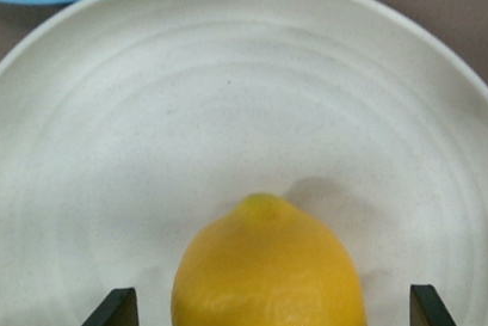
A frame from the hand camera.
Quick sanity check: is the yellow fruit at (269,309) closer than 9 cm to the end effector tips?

yes

